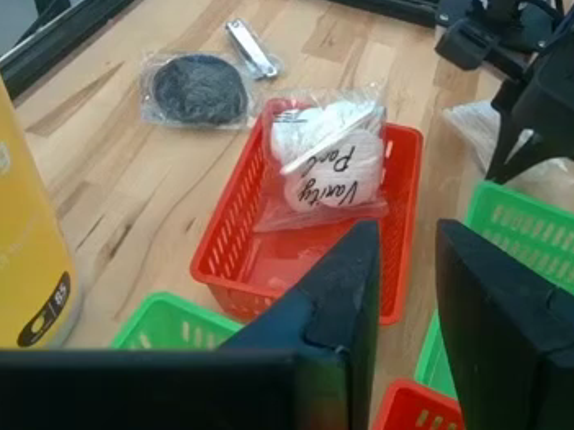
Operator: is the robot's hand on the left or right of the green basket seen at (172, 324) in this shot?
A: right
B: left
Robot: A
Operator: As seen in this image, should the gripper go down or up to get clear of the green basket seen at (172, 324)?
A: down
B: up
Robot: B
